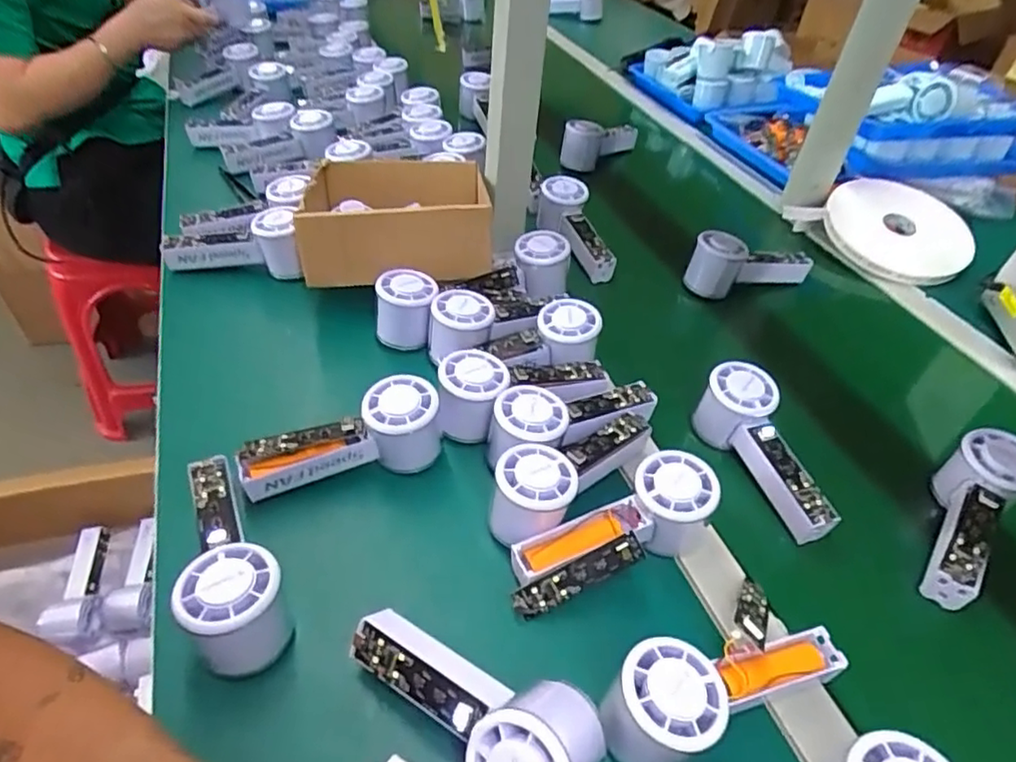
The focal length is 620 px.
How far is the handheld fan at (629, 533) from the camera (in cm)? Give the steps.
Opposite edges: (513, 606), (713, 470)
Physical span ≈ 16.7 cm
Span in the image = √((713 − 513)² + (606 − 470)²) = 242 px
Depth = focal length × physical span / span in the image = 620 × 16.7 / 242 = 42.8 cm
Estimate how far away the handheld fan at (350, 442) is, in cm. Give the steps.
Opposite edges: (236, 455), (437, 417)
Physical span ≈ 15.8 cm
Span in the image = √((437 − 236)² + (455 − 417)²) = 205 px
Depth = focal length × physical span / span in the image = 620 × 15.8 / 205 = 47.8 cm
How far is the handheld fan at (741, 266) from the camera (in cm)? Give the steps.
Opposite edges: (692, 252), (803, 281)
Physical span ≈ 13.1 cm
Span in the image = √((803 − 692)² + (281 − 252)²) = 115 px
Depth = focal length × physical span / span in the image = 620 × 13.1 / 115 = 70.6 cm
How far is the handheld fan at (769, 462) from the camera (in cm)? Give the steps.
Opposite edges: (709, 376), (841, 520)
Physical span ≈ 15.7 cm
Span in the image = √((841 − 709)² + (520 − 376)²) = 195 px
Depth = focal length × physical span / span in the image = 620 × 15.7 / 195 = 49.9 cm
